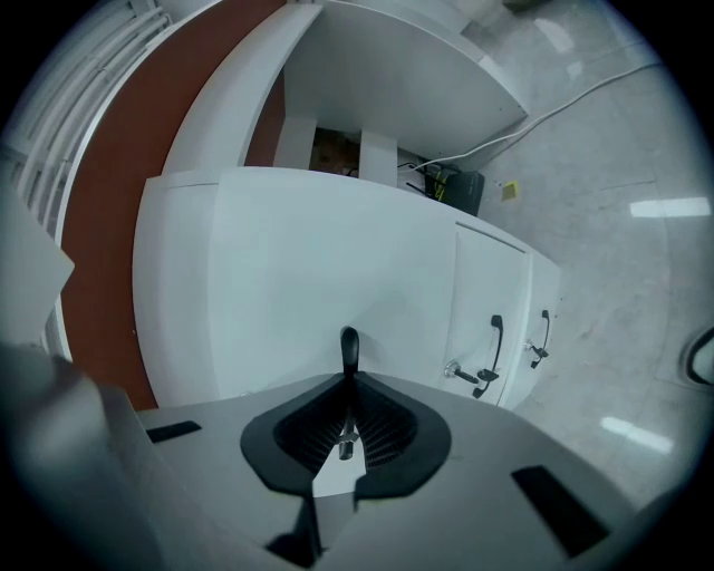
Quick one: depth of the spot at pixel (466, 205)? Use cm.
Approximately 55 cm
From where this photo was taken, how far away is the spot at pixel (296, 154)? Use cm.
Approximately 50 cm
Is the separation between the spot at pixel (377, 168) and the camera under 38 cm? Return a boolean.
False
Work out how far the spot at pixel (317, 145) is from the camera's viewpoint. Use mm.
Approximately 621 mm
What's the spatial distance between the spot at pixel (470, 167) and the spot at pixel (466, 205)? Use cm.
Approximately 20 cm
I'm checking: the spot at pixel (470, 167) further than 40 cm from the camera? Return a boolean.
True
